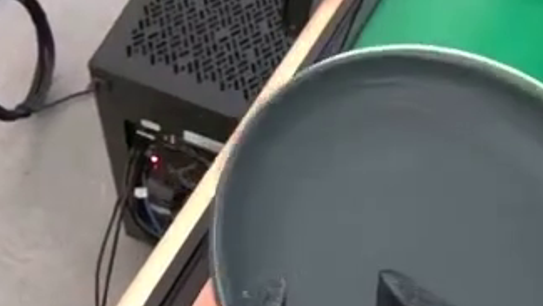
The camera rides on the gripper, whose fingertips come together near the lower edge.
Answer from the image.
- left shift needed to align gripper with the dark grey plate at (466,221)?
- nope
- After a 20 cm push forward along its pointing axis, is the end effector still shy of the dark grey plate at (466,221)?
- nope
